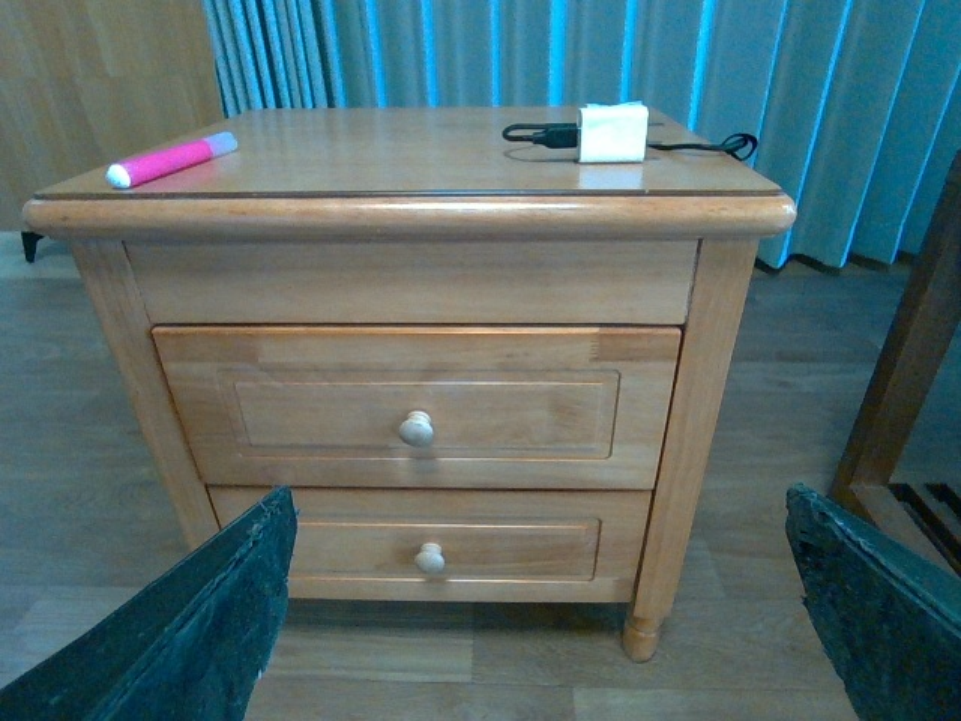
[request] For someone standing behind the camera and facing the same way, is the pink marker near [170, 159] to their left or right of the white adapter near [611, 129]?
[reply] Left.
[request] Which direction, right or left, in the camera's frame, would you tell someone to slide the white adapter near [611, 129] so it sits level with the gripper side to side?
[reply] Left.
